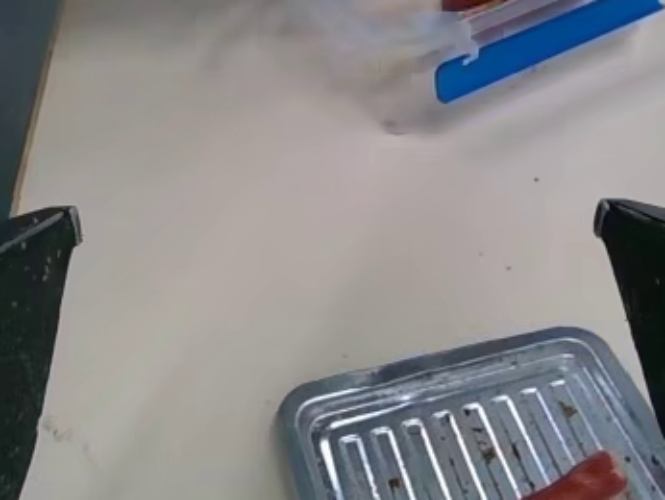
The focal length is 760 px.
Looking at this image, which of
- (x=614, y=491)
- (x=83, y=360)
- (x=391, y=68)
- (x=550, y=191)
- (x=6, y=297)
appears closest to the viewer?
(x=6, y=297)

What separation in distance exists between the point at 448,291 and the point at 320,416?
82 mm

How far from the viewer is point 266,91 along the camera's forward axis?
415 mm

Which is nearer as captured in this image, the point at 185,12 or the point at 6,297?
the point at 6,297

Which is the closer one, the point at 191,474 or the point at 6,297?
the point at 6,297

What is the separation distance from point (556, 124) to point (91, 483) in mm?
279

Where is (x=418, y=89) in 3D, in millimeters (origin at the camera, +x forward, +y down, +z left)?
(413, -88, -47)

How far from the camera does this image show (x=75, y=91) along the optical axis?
16.48 inches

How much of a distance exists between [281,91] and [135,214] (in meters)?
0.11

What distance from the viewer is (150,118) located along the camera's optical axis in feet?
1.32

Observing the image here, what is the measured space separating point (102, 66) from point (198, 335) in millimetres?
196

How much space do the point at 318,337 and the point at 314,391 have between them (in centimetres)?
3.1

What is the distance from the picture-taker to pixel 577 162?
0.38 meters

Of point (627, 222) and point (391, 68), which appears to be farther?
point (391, 68)

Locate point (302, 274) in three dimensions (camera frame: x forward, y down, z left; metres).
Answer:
(0.342, 0.010, 0.013)

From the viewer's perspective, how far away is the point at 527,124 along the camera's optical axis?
399 millimetres

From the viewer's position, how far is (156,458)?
0.29 m

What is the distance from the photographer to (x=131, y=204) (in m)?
0.37

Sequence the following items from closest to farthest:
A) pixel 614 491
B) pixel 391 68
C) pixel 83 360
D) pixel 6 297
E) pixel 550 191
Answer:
1. pixel 6 297
2. pixel 614 491
3. pixel 83 360
4. pixel 550 191
5. pixel 391 68

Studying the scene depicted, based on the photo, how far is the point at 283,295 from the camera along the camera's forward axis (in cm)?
33.5

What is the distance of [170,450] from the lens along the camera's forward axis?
0.957 ft

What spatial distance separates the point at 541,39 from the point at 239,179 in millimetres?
169

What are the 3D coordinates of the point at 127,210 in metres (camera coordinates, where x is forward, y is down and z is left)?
(0.366, -0.019, 0.099)
